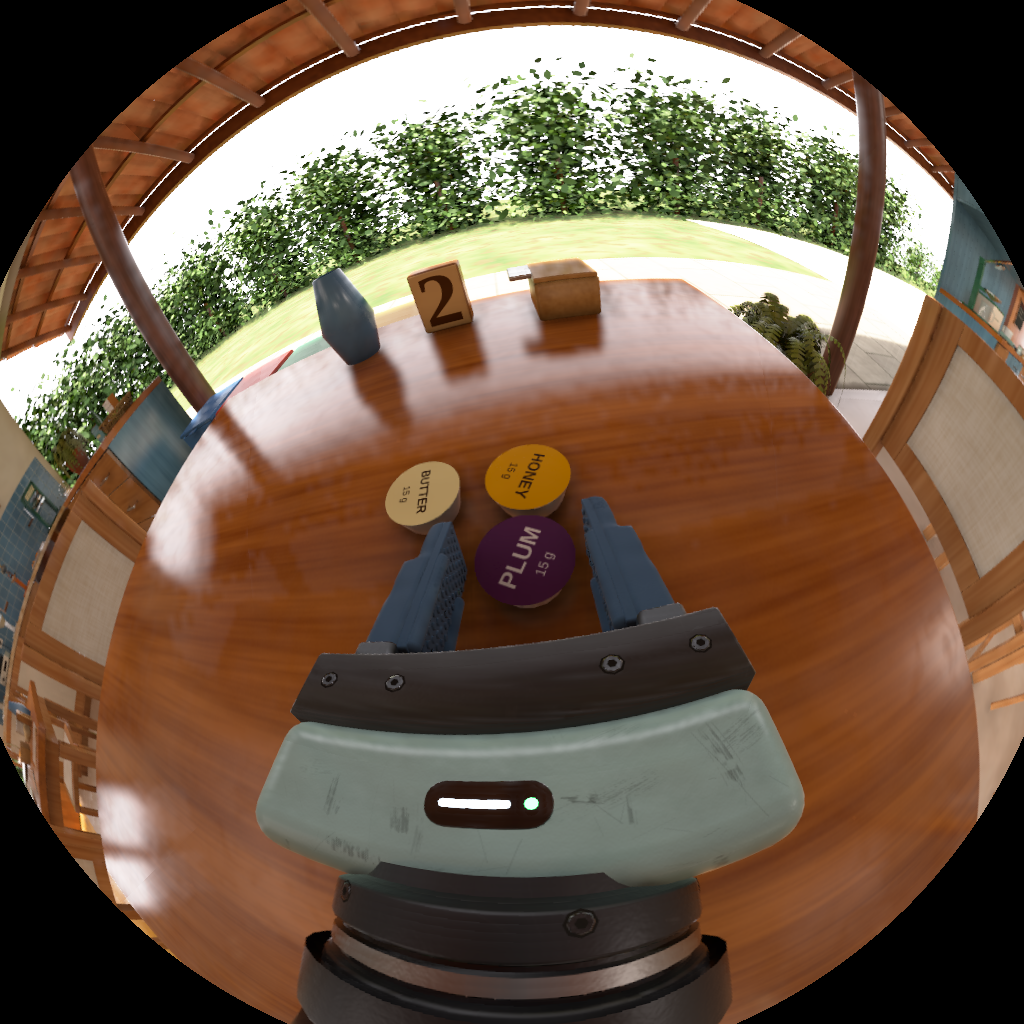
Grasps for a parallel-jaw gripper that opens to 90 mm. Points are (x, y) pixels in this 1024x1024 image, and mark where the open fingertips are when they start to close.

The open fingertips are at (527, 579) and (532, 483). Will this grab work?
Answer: No

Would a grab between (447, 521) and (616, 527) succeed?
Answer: No

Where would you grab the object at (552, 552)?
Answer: [[475, 530], [587, 524]]

